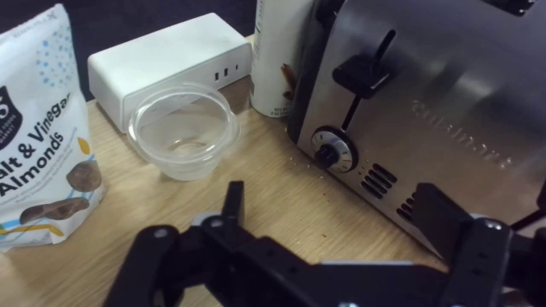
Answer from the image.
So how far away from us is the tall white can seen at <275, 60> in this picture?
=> Maybe 309 mm.
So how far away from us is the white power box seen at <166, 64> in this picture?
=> Maybe 331 mm.
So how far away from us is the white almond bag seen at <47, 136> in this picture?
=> Maybe 202 mm.
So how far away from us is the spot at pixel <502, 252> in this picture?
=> Maybe 93 mm.
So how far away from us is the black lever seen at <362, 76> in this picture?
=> Maybe 208 mm.
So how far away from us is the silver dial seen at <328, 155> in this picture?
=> Maybe 285 mm.
